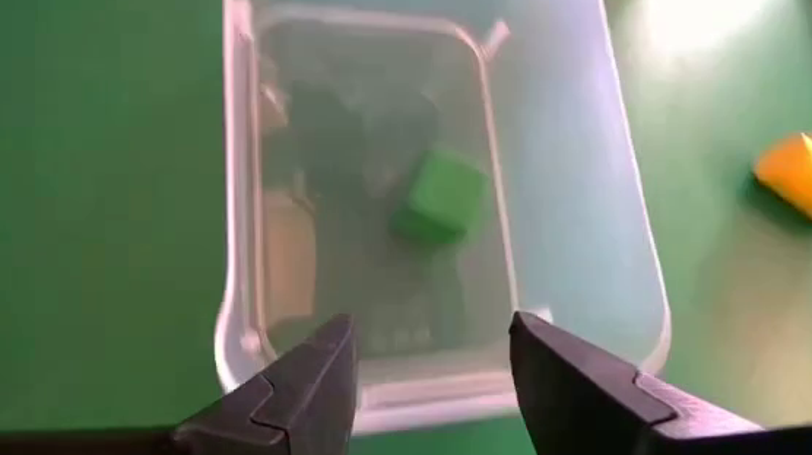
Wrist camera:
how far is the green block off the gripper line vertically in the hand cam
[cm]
Up: 1.1 cm.
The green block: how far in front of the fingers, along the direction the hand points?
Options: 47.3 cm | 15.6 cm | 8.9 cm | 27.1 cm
8.9 cm
